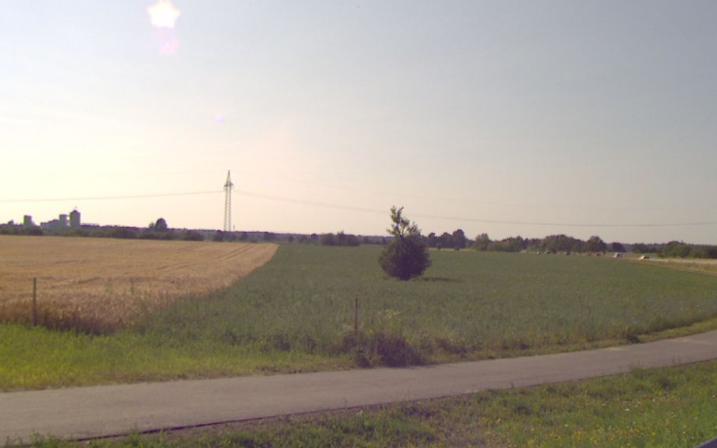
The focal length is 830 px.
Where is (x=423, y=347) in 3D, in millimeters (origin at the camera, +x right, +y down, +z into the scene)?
(1445, 2663, 18402)

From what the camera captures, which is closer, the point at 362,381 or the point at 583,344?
the point at 362,381

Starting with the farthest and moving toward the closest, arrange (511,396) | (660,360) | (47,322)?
1. (660,360)
2. (47,322)
3. (511,396)

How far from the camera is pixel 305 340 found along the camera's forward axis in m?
17.5

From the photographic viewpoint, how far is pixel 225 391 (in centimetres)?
1136

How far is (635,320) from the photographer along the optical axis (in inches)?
1174

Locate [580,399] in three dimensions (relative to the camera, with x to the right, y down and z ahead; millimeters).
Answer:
(3436, 2641, 13010)

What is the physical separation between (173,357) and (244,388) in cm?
296

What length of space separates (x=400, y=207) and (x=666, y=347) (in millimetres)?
52950

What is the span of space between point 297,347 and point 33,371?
6111 millimetres

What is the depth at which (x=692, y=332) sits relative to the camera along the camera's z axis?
3072 centimetres

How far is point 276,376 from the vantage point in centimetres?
1343

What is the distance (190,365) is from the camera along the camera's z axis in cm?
1379

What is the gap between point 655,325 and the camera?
103ft

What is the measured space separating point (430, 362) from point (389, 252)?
2339 inches

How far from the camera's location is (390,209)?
77574 millimetres

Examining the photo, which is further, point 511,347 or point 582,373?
point 511,347

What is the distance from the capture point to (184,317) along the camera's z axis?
20755 mm

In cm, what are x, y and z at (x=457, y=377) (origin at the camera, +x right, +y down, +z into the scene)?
(171, 258, 1440)

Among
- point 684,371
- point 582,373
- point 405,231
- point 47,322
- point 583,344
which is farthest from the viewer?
point 405,231

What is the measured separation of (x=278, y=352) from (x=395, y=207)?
60778mm

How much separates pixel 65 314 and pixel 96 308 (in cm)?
77
